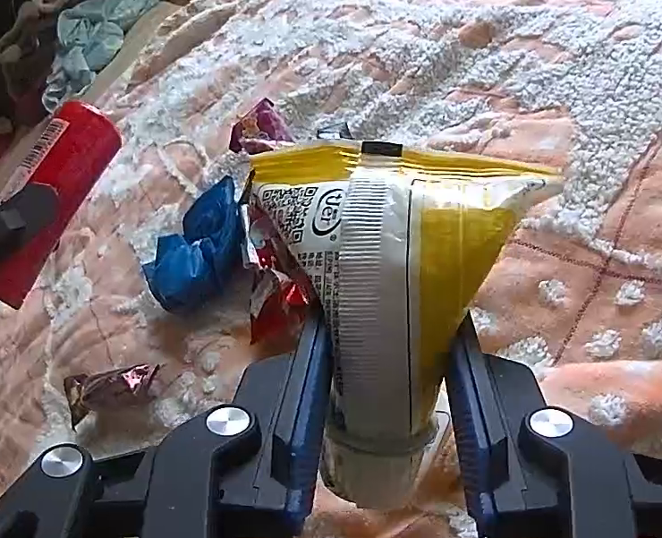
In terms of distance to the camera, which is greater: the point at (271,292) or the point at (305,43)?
It would be the point at (305,43).

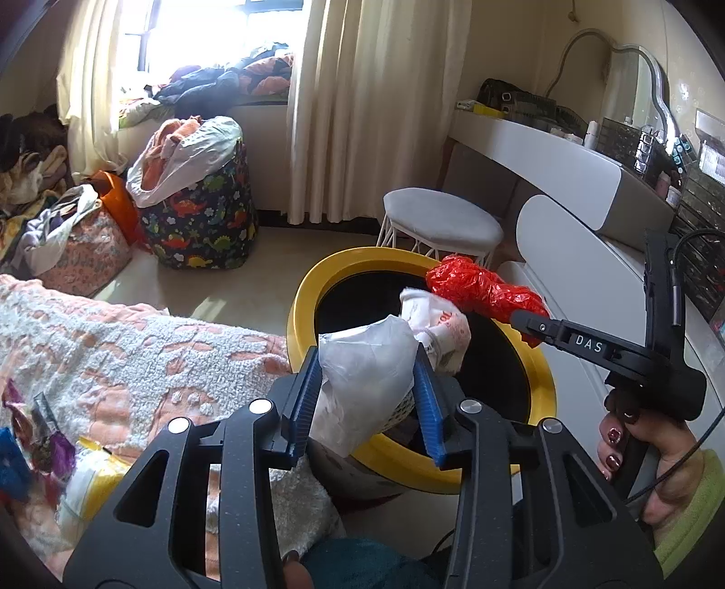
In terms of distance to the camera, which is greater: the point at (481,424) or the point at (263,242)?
It would be the point at (263,242).

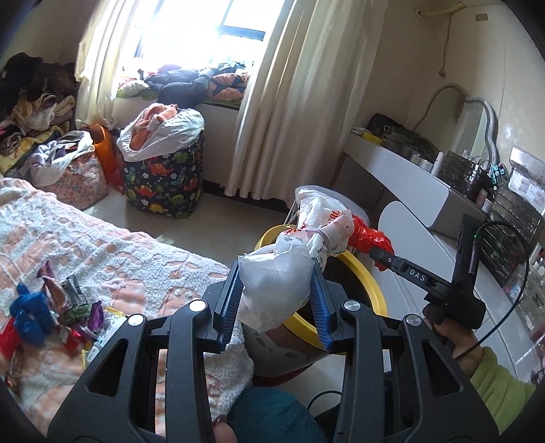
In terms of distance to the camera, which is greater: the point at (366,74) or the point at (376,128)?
It would be the point at (376,128).

